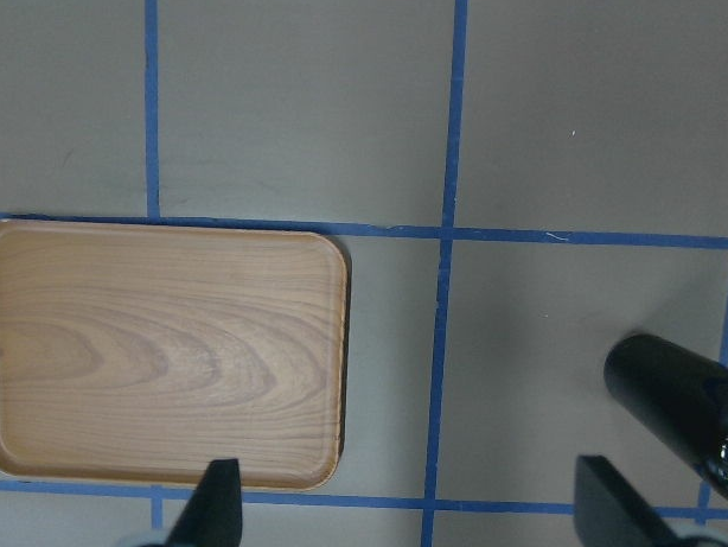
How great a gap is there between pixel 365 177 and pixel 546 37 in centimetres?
17.9

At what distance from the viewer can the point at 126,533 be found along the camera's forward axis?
0.495 meters

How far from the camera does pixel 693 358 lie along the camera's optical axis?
0.401m

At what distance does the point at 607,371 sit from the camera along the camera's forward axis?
0.465m

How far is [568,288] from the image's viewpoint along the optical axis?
1.519ft

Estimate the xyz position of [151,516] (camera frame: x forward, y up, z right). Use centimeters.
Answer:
(49.2, -21.8, -19.1)

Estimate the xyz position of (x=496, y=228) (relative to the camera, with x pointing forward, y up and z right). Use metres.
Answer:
(0.456, 0.037, 0.109)

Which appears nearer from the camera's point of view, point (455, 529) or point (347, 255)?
point (347, 255)

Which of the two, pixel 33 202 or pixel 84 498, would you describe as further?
pixel 84 498

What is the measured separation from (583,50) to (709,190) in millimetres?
154

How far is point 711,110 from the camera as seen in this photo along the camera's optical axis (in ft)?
1.449

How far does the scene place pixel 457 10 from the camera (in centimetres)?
43.2

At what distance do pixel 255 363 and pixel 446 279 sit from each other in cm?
17.8

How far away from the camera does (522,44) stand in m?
0.435

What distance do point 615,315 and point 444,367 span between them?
0.151 metres

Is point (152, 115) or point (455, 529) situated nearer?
point (152, 115)

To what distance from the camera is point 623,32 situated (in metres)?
0.434

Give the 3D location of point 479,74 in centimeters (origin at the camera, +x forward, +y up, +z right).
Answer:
(43.9, 15.9, 9.2)

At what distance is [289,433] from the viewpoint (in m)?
0.479

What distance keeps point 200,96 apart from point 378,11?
6.18 inches
